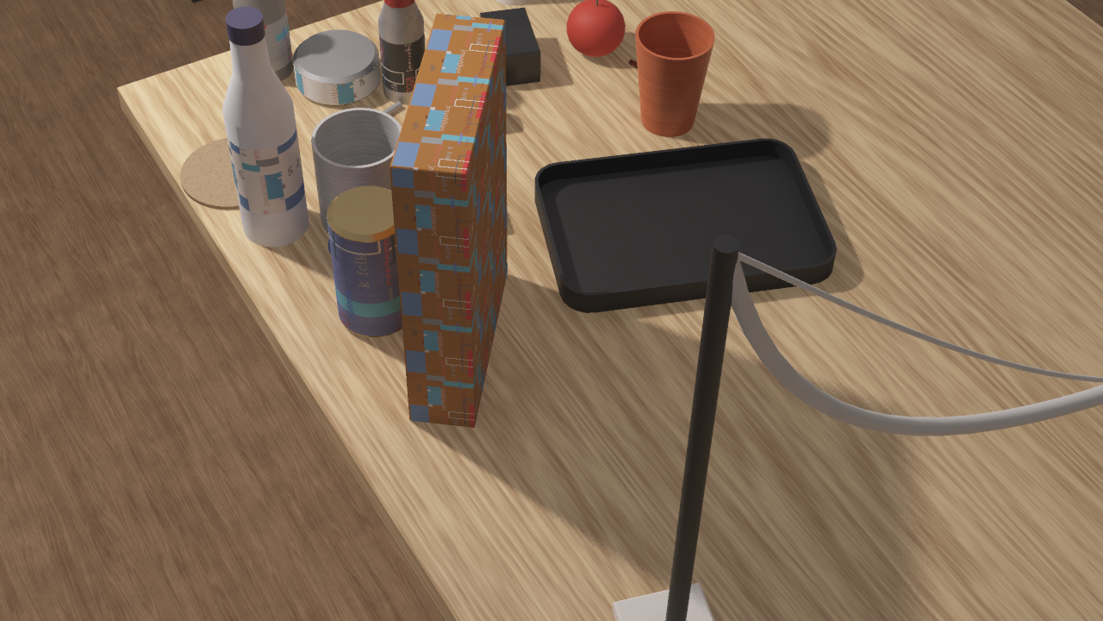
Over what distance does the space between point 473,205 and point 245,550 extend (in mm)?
1260

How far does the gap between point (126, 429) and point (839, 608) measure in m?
1.507

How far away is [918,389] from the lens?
4.358 ft

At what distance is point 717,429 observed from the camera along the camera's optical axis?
1.295 metres

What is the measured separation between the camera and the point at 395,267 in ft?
4.279

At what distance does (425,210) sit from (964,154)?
64.5cm

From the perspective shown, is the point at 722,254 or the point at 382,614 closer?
the point at 722,254

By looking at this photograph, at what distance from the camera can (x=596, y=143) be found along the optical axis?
5.039ft

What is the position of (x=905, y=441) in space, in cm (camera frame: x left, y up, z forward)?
(-28.8, -10.6, 129.0)

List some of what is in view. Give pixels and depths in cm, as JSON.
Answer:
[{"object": "box", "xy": [452, 217], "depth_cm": 112.2}, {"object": "tray", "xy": [673, 222], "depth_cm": 145.8}]

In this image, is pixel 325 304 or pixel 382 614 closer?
pixel 325 304

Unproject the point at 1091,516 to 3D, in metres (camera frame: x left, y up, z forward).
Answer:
(-0.423, -0.161, 1.242)

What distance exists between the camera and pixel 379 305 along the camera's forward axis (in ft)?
4.351

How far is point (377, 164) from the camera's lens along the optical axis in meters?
1.370

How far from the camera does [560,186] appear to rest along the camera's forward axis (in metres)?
1.488

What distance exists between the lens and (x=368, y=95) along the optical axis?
5.161ft

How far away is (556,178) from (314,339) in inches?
11.41

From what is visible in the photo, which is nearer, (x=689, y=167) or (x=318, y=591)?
(x=689, y=167)
